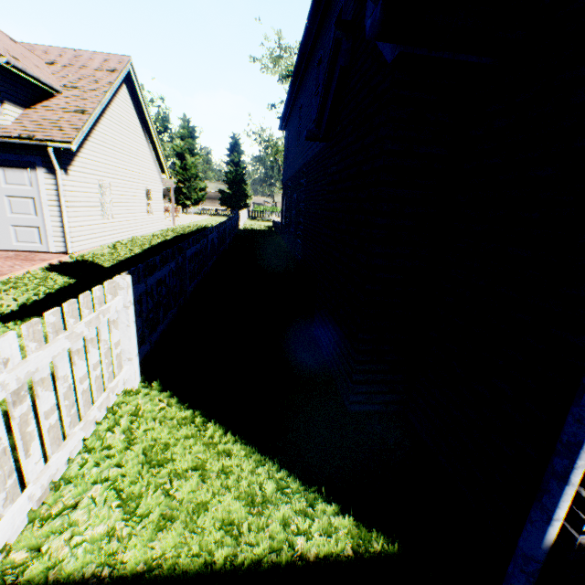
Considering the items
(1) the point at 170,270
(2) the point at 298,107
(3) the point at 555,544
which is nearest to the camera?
(3) the point at 555,544

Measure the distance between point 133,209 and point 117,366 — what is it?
14.2 m

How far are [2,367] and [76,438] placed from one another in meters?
0.96

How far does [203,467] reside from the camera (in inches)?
94.8

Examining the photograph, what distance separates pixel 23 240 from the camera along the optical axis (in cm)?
987

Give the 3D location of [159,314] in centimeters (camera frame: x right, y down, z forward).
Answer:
(-199, 34, 438)

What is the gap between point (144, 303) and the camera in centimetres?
376

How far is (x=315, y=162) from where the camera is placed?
831cm

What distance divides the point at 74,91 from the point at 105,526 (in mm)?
14048

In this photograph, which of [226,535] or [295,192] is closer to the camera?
[226,535]

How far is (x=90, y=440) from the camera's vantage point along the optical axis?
261cm

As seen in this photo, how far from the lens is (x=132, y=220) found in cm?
1473

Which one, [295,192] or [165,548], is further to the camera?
[295,192]

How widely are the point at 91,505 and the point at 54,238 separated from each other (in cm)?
1072

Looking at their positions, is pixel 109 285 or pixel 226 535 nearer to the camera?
pixel 226 535

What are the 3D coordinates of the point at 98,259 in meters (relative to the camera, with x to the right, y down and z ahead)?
(-6.08, -1.04, 9.16)

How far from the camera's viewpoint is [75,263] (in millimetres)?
8609

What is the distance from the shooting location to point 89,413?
8.23 ft

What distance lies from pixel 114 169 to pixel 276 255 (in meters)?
8.07

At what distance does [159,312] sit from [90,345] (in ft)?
6.14

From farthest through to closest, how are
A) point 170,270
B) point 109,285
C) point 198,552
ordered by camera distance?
point 170,270, point 109,285, point 198,552

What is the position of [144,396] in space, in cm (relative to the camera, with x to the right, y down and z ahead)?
(-165, 116, 326)

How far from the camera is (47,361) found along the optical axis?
1946 mm
